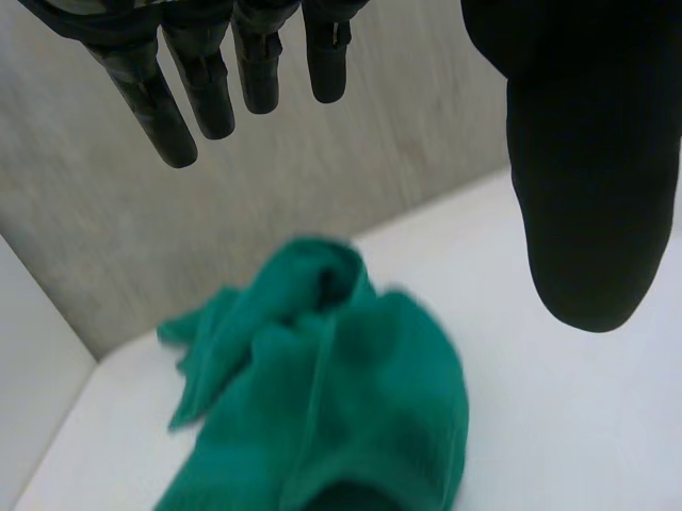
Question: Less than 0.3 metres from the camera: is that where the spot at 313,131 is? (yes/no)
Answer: no

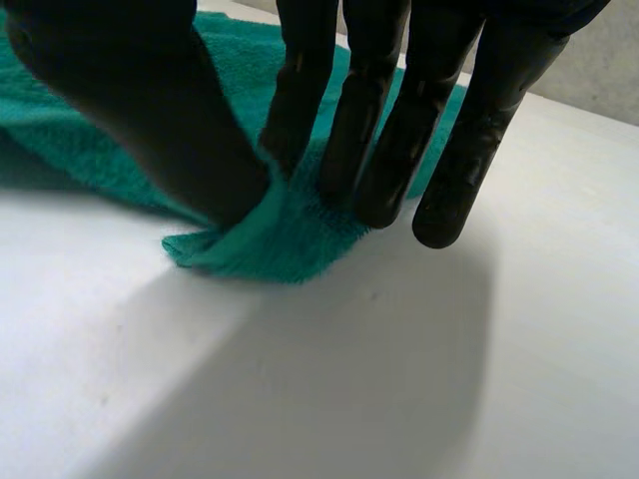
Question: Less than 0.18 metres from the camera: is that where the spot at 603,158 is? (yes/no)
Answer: no

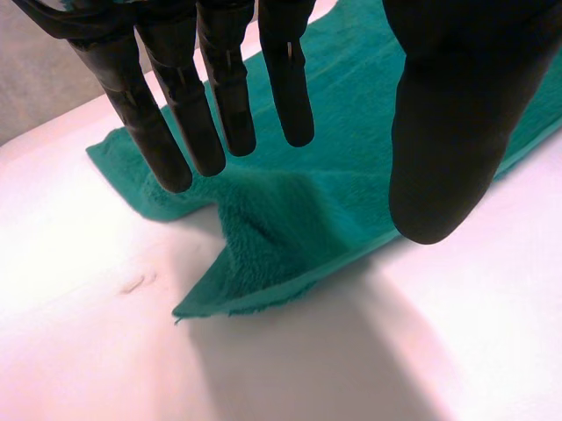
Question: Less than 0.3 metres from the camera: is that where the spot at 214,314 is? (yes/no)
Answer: yes

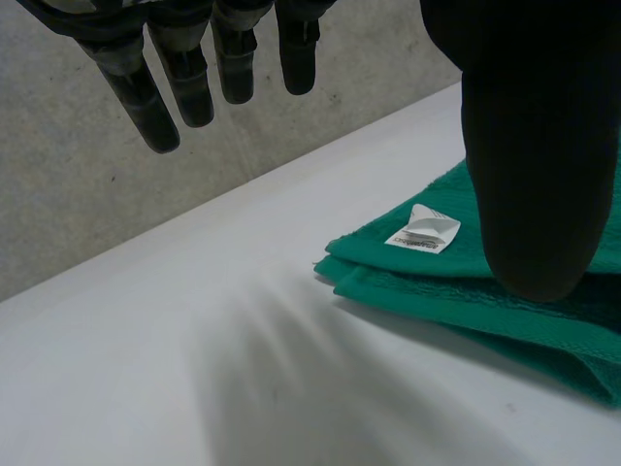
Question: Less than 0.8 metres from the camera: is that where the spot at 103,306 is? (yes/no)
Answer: yes

